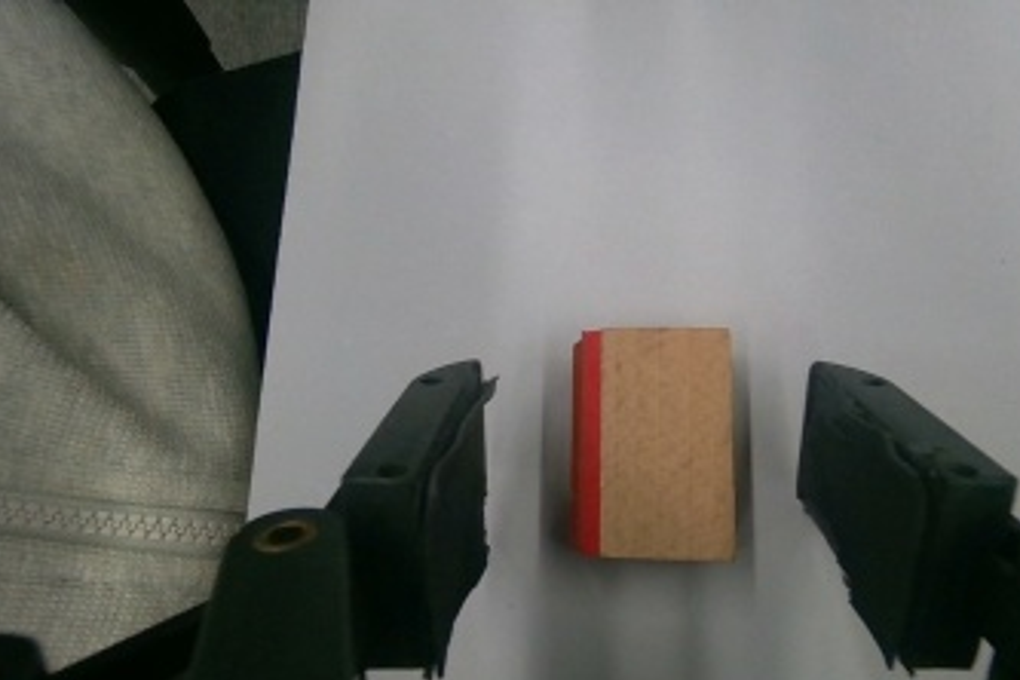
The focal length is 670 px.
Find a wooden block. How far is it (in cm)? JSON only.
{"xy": [653, 445], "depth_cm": 10.2}
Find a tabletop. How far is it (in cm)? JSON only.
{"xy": [859, 185], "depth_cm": 12.1}
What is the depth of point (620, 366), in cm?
10.4
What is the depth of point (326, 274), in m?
0.13
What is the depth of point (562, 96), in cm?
13.1
